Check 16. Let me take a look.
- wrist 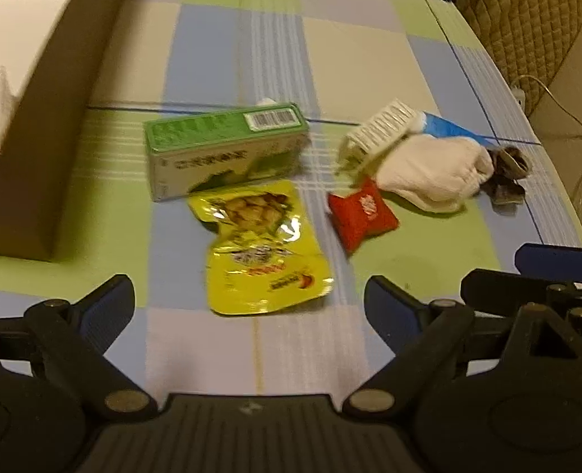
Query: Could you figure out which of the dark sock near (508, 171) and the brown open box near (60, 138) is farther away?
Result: dark sock
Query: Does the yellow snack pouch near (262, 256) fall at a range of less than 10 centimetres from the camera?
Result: No
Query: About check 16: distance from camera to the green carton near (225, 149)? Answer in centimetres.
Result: 25.6
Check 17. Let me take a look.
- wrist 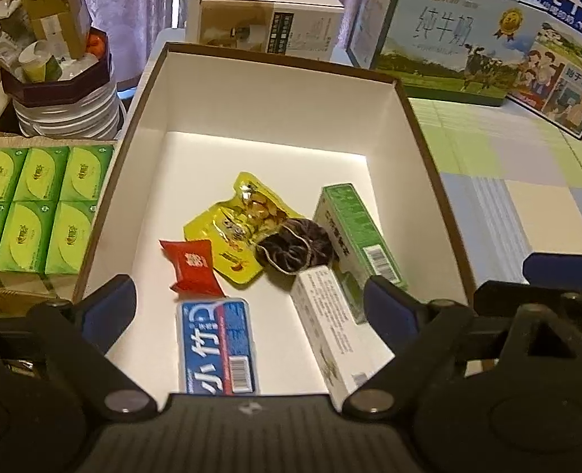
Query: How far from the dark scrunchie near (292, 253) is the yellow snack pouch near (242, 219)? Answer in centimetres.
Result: 5.9
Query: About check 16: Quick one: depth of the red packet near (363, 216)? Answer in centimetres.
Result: 29.0
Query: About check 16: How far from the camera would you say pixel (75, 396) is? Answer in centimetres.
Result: 6.3
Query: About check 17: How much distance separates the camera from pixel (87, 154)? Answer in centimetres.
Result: 60.7
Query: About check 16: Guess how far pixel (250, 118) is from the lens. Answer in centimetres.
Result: 26.6
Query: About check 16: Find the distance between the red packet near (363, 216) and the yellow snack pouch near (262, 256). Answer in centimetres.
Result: 7.7
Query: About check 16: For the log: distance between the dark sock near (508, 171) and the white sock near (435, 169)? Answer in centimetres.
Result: 8.1
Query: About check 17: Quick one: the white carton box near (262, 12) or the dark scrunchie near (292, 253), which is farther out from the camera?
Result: white carton box
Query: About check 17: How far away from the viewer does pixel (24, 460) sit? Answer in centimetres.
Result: 4.4
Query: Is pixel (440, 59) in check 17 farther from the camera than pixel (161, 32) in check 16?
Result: Yes
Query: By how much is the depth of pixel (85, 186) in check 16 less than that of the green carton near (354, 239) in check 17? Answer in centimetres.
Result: 5.9
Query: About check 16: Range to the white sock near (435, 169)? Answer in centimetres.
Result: 30.2
